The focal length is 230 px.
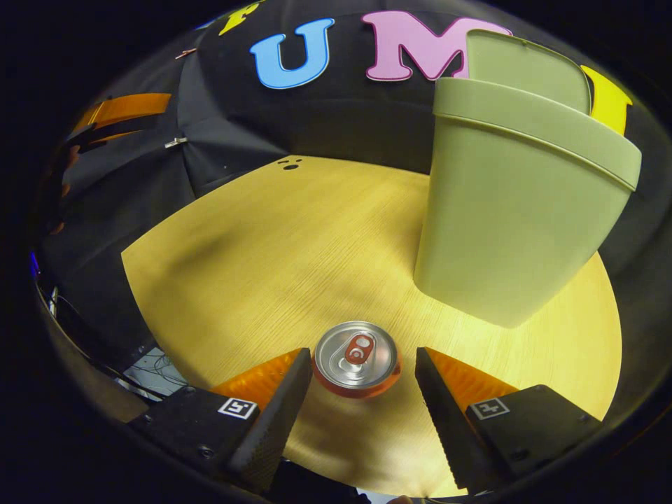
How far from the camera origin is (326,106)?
54.4cm

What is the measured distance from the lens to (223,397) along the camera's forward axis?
0.07 m

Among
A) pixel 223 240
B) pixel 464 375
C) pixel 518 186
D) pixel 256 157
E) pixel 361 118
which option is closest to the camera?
pixel 464 375

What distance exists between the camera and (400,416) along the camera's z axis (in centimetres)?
16.2

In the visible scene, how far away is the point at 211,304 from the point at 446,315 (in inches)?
13.35

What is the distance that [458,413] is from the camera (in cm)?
5.8

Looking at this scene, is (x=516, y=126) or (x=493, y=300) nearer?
(x=516, y=126)

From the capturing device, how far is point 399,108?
451 millimetres

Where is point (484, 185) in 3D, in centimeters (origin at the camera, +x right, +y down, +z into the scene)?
(12.7, -6.7, 15.6)

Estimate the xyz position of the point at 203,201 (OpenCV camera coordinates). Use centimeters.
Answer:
(-40.6, -17.1, 58.1)

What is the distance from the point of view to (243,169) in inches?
33.63

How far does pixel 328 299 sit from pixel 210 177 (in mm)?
904

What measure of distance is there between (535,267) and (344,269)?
0.836 ft

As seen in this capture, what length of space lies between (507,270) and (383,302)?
0.16 m

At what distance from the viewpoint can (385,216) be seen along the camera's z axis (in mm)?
435

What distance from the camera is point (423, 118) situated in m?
0.44

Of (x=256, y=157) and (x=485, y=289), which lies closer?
(x=485, y=289)

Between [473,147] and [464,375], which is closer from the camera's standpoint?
[464,375]

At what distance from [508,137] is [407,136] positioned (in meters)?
0.48

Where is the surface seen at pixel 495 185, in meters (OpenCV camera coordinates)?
(0.134, -0.067, 0.150)

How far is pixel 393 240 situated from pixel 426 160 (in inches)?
13.88

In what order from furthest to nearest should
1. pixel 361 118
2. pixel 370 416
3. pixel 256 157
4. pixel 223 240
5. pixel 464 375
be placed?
pixel 256 157, pixel 361 118, pixel 223 240, pixel 370 416, pixel 464 375

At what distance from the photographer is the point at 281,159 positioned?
0.78 m
